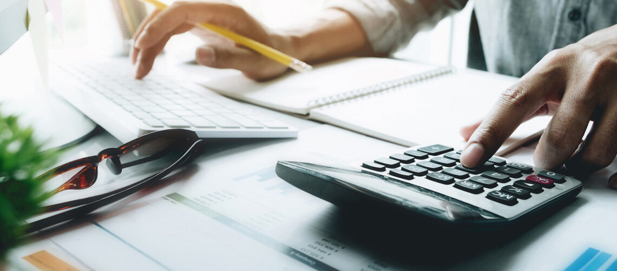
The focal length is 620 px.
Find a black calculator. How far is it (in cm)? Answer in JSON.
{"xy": [439, 186], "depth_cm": 34.1}
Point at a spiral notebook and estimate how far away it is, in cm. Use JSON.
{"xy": [384, 99], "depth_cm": 52.3}
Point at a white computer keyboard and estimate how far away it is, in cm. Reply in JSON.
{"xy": [153, 103], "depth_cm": 46.9}
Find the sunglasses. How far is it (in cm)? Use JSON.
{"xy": [118, 169], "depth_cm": 37.8}
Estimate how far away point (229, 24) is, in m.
0.610
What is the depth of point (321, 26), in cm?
69.6
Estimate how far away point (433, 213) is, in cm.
28.7
